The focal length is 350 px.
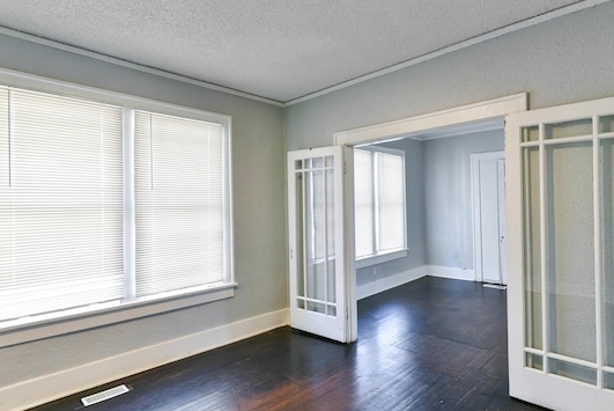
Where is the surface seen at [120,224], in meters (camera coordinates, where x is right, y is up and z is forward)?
(-1.61, -0.16, 3.12)

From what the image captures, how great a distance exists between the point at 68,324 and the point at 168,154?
1.61 meters

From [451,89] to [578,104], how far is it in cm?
93

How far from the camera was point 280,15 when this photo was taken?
7.74 feet

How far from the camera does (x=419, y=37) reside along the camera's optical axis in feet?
8.72

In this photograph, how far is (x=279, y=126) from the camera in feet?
14.3

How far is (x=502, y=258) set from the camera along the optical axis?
5.96 meters

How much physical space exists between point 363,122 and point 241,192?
1541 mm

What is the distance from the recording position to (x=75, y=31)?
102 inches

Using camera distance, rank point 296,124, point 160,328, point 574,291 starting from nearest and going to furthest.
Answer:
point 574,291
point 160,328
point 296,124

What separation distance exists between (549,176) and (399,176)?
13.1ft

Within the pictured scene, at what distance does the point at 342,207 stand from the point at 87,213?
226 centimetres

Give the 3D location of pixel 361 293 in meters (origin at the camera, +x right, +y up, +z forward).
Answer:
(0.85, -1.36, 5.45)

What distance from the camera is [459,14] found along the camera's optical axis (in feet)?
7.68

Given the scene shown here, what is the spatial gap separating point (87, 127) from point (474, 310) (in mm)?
4766

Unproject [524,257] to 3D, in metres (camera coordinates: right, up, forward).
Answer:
(1.52, -0.36, 2.41)

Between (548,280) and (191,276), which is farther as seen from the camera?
(191,276)

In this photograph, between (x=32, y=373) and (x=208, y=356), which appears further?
(x=208, y=356)

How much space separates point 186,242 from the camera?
3535 millimetres

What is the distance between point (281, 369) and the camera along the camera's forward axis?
3.11m

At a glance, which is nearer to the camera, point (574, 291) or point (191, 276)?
point (574, 291)

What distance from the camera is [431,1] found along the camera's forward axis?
7.17ft

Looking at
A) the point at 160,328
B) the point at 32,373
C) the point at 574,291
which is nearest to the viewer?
the point at 574,291
